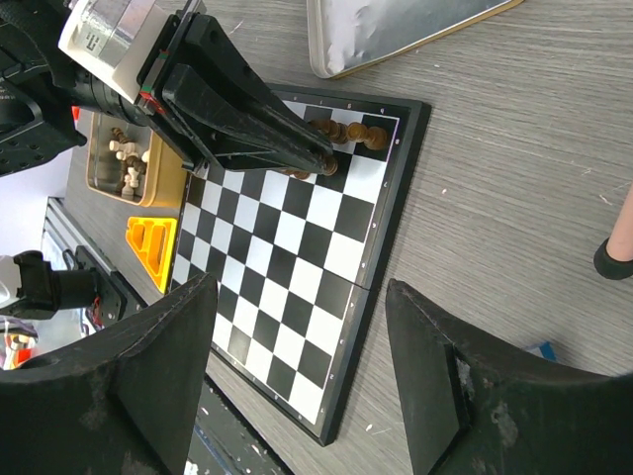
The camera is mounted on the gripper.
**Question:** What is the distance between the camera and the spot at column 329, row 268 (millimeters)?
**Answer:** about 352 millimeters

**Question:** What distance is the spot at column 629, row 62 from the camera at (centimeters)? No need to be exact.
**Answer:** about 24 centimeters

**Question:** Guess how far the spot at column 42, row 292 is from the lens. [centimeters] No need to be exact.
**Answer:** about 60 centimeters

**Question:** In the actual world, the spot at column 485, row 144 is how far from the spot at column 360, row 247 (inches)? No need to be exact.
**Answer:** about 4 inches

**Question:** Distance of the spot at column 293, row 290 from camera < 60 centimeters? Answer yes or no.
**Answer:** yes

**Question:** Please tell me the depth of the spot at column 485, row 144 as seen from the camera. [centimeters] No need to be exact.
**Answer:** about 29 centimeters

